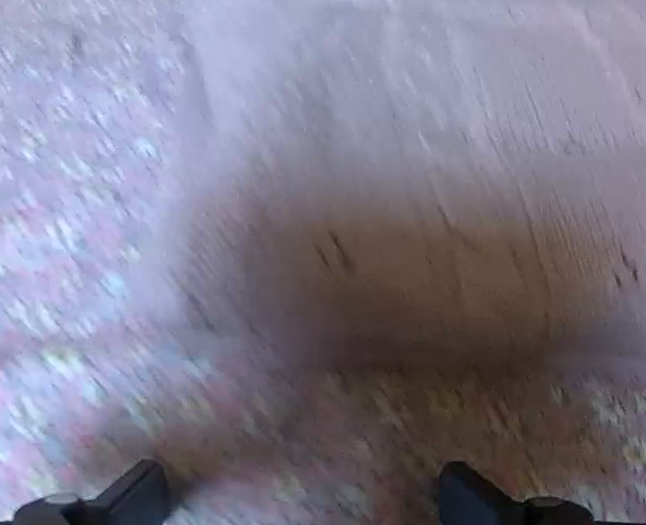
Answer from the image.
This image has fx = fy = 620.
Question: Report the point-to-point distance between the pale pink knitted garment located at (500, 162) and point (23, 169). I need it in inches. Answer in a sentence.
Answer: The actual distance between the pale pink knitted garment located at (500, 162) and point (23, 169) is close to 6 in.

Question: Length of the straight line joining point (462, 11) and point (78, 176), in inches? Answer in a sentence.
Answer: From point (462, 11) to point (78, 176) it is 8 in.

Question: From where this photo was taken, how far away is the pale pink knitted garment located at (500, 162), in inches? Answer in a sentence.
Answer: From the viewpoint of this photo, the pale pink knitted garment located at (500, 162) is 8 in away.

